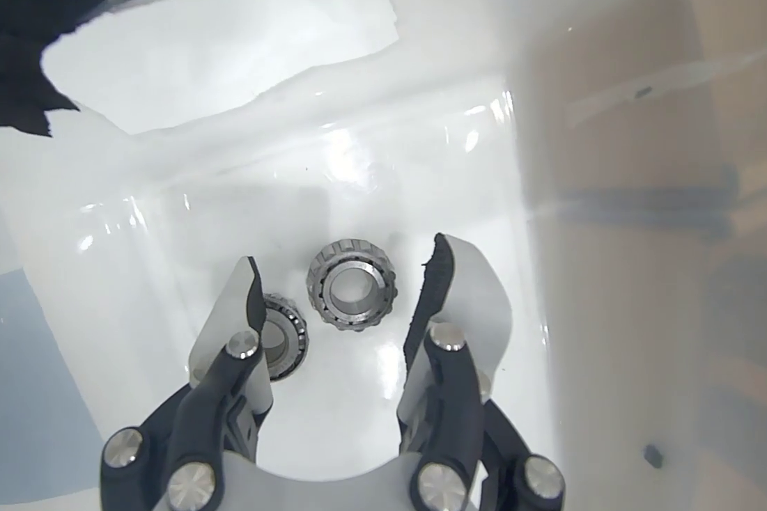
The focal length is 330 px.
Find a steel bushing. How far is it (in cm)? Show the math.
Pixel: (350, 280)
Endpoints: (334, 242), (368, 326)
Size in the image = √((368 - 334)² + (326 - 242)²) = 91 px
Physical size ≈ 3.7 cm
Distance from the camera = focal length × physical size / size in the image = 330 × 3.7 / 91 = 13.4 cm
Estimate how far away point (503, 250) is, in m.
0.149
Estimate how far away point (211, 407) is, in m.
0.072
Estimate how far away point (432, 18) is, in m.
0.130
